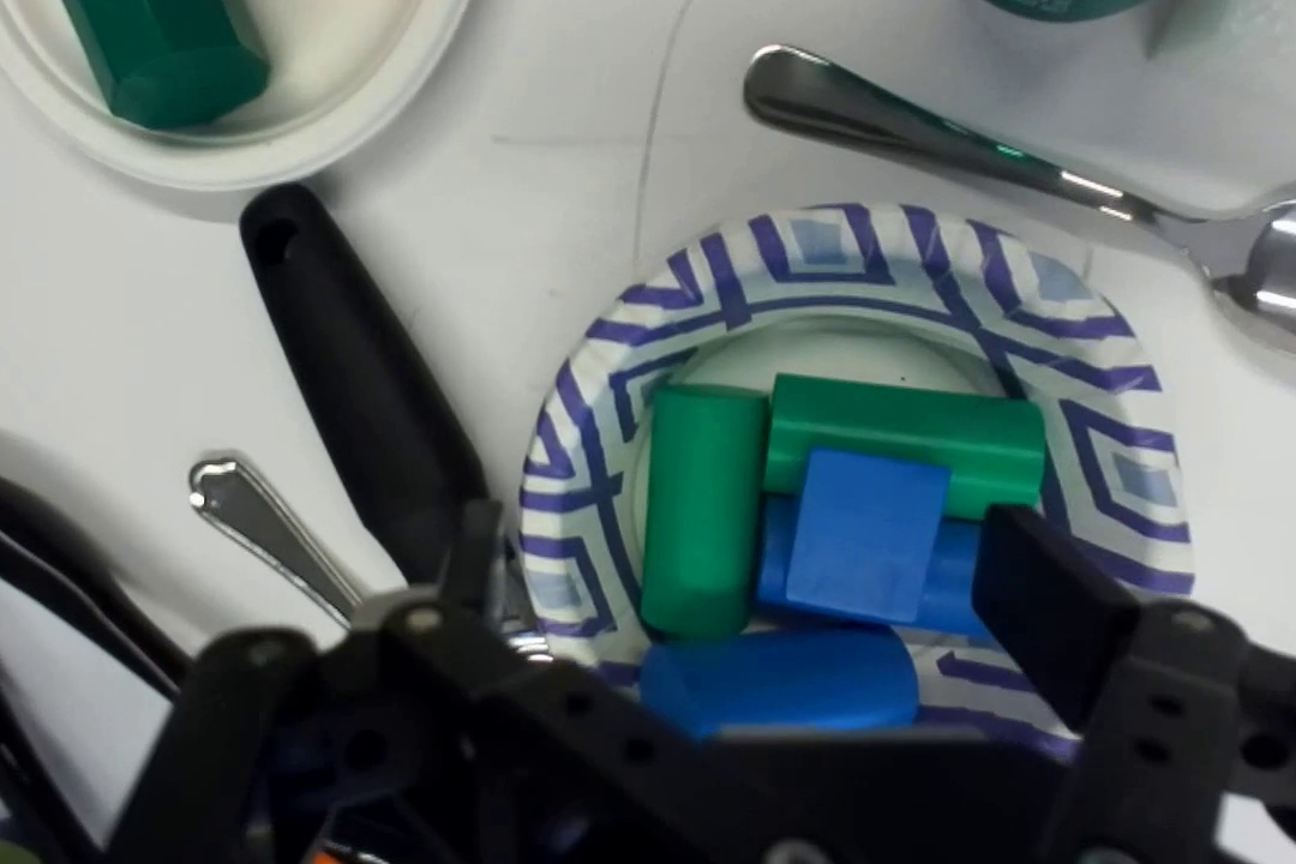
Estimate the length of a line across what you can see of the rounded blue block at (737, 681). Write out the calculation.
True size ≈ 6.1 cm
Edges: (638, 686), (914, 674)
Size in the image = √((914 − 638)² + (686 − 674)²) = 276 px
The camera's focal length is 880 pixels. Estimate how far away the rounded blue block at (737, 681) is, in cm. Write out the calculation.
Distance from the camera = focal length × true size ÷ size in the image = 880 × 6.1 ÷ 276 = 19.4 cm
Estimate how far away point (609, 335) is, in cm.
19.5
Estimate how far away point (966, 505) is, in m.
0.19
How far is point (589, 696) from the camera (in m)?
0.09
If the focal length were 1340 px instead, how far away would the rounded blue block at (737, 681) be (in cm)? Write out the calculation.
Distance from the camera = focal length × true size ÷ size in the image = 1340 × 6.1 ÷ 276 = 29.6 cm
